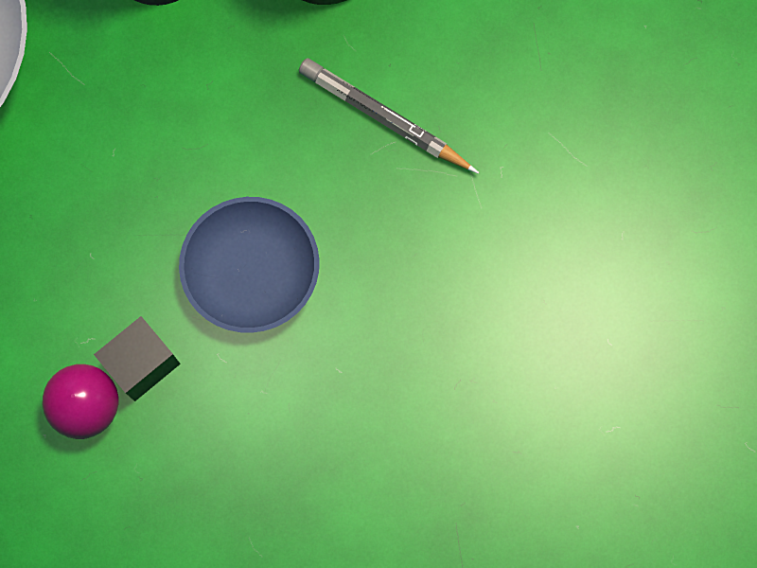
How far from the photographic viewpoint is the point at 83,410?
0.782 meters

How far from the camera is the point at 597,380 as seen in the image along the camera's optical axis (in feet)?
2.715

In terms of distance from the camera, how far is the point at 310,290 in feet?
2.691

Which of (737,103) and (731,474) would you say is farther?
(737,103)

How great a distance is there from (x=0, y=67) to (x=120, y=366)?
0.666 feet

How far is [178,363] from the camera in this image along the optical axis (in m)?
0.823

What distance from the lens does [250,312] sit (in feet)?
2.727

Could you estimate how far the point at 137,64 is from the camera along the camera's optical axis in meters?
0.872

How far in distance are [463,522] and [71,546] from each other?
225 millimetres

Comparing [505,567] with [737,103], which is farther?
[737,103]

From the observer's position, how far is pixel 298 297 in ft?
2.711

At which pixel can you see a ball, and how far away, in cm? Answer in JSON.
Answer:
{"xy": [79, 401], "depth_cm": 78.1}

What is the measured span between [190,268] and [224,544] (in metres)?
0.162

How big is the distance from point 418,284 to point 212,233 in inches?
4.99

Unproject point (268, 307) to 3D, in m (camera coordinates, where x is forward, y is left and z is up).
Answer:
(0.832, 0.065, -0.014)

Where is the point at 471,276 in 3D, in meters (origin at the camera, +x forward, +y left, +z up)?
(0.842, -0.056, 0.004)

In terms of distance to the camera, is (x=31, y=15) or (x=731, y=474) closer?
(x=731, y=474)

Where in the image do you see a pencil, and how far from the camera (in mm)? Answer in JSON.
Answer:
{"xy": [381, 113], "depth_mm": 855}

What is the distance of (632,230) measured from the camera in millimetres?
849
